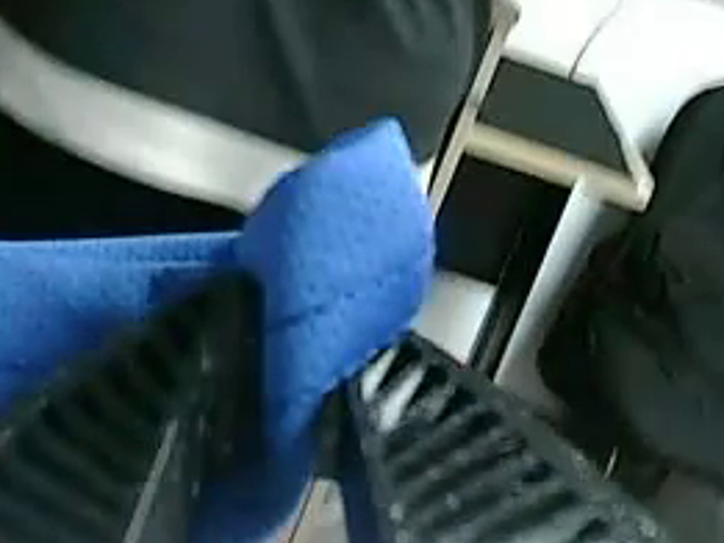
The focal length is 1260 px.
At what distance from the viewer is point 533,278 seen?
2181 mm

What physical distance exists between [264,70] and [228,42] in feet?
0.099

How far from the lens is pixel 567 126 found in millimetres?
2032

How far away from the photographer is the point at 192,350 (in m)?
0.120

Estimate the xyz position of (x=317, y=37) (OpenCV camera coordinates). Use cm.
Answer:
(-2.9, -15.3, 81.6)

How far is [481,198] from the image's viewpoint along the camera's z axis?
211.7cm

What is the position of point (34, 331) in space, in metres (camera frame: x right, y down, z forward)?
(-0.035, 0.006, 0.136)

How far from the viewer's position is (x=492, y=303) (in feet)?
7.394

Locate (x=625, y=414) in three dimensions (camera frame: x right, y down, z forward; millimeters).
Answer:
(410, 219, 2033)

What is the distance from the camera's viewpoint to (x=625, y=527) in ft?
0.324

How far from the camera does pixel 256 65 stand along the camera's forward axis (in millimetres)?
817

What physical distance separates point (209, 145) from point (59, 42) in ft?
0.403

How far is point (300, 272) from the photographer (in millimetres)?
127

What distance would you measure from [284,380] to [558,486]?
0.111ft

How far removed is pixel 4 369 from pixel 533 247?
2.042m

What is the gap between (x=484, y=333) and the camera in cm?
222.8
